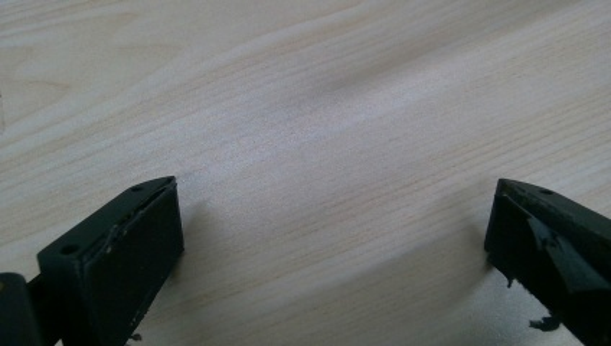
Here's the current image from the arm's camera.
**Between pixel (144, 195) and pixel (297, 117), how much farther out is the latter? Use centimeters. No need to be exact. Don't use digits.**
Four centimetres

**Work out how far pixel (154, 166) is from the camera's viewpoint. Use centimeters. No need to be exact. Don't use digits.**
Eleven centimetres

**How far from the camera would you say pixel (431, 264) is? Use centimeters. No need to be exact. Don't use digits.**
Ten centimetres

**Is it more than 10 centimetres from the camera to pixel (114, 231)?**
No

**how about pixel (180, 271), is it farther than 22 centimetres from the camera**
No

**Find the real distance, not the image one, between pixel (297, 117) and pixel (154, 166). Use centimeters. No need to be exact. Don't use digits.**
Five centimetres

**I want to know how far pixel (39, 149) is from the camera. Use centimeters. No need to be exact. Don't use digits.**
Eleven centimetres

